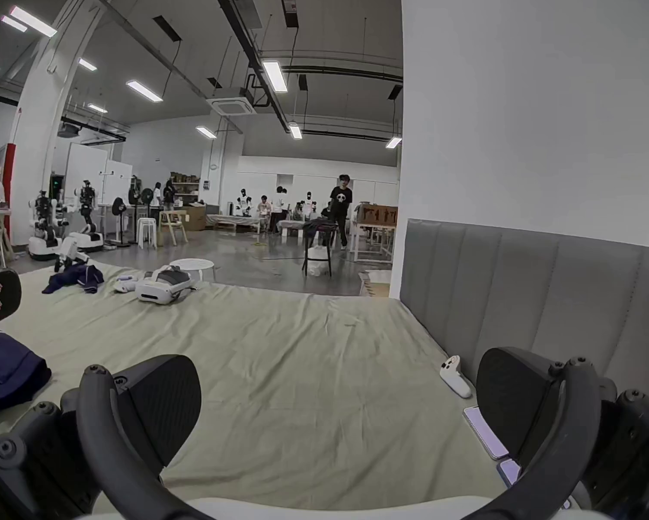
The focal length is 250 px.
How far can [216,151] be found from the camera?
713.2 centimetres

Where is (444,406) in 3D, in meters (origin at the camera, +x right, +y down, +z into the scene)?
(0.247, 0.319, 0.427)

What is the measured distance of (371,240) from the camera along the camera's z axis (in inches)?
232.71

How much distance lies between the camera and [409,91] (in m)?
1.246

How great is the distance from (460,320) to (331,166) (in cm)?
723.6

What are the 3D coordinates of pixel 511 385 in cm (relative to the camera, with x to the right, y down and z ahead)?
(6.5, 4.7, 6.4)

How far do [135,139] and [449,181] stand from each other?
1047.1cm

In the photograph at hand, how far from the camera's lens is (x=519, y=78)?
350 millimetres

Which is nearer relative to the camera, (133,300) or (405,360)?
(405,360)

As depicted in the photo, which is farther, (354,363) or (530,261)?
(354,363)

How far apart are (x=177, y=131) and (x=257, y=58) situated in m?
5.361

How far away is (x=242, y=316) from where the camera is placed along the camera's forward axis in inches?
32.20

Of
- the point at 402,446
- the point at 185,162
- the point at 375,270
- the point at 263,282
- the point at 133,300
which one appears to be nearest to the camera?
the point at 402,446

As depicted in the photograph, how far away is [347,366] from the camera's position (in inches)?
23.18

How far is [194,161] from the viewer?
7.051m

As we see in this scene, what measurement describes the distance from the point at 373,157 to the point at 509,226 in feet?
24.661

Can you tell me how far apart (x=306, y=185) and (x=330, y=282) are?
15.855ft

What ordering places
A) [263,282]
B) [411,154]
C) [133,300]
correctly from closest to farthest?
1. [133,300]
2. [411,154]
3. [263,282]

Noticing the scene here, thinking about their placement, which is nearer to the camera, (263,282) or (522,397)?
(522,397)

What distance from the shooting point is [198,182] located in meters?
7.110

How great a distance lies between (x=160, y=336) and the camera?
23.10 inches

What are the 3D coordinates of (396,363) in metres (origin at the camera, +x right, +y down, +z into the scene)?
(0.186, 0.278, 0.603)

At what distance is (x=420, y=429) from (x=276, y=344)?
436mm
